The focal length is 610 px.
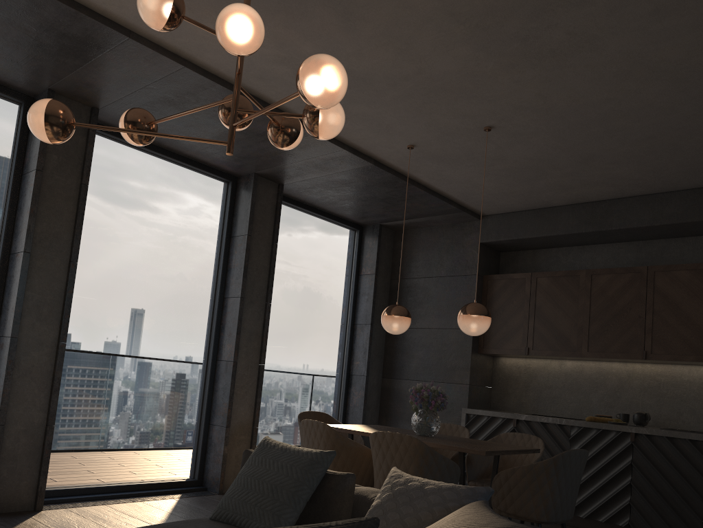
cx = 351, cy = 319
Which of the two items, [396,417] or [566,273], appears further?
[396,417]

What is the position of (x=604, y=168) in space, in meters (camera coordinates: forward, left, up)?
(5.04, -2.10, 1.25)

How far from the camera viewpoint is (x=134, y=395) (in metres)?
5.18

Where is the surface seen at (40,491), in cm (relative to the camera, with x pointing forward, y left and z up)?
(432, 222, -123)

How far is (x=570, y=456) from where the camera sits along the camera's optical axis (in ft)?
11.7

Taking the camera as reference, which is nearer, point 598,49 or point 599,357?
point 598,49

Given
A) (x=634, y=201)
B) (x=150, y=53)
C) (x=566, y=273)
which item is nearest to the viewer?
(x=150, y=53)

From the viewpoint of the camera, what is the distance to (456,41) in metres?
3.41

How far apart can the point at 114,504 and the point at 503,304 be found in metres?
4.22

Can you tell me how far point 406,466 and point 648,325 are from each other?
3.17m

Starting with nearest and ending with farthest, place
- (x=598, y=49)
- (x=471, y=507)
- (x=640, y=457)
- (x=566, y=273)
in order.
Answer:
(x=471, y=507), (x=598, y=49), (x=640, y=457), (x=566, y=273)

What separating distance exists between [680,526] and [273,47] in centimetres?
474

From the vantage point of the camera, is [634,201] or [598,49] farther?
[634,201]

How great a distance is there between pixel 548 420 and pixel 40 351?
438 centimetres

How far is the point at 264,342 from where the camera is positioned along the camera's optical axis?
5.87m

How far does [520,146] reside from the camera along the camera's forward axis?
4.75 m

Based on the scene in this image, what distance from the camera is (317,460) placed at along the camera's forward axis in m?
2.84

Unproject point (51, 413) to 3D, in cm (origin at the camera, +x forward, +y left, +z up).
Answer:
(438, 217, -68)

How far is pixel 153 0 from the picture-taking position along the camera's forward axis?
2410 mm

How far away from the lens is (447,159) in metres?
5.14

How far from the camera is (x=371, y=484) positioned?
407 cm

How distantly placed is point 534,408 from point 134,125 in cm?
496

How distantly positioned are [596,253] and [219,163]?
389cm
